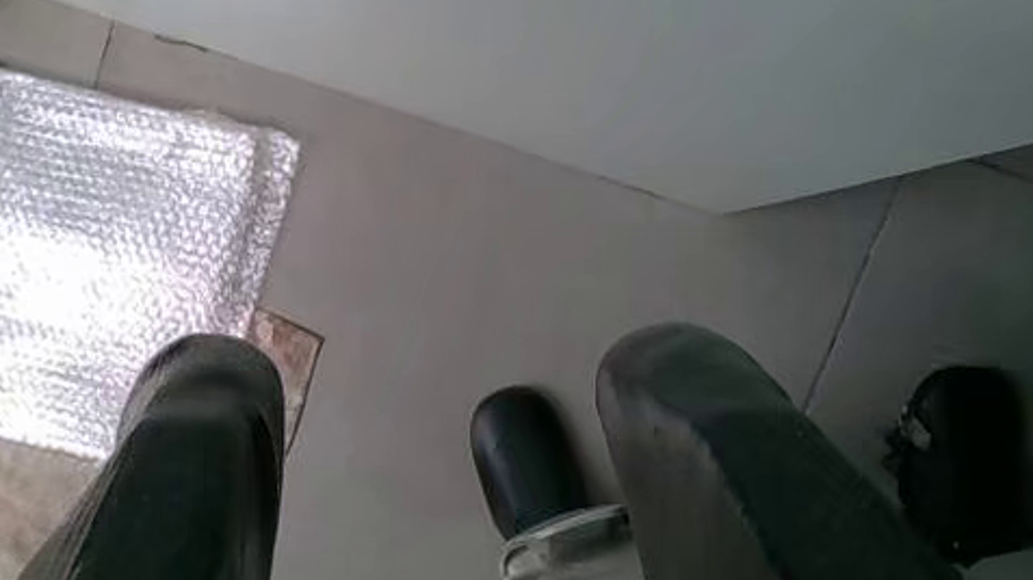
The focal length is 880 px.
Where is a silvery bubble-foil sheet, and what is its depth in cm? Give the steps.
Pixel: (61, 228)
Edges: (24, 440), (102, 96)
Size in the image = √((102 - 24)² + (440 - 96)²) = 353 px
True size ≈ 28.4 cm
Depth = focal length · true size / size in the image = 880 · 28.4 / 353 = 70.8 cm
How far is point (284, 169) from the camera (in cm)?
67.0
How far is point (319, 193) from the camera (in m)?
0.67
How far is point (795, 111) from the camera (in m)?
0.33
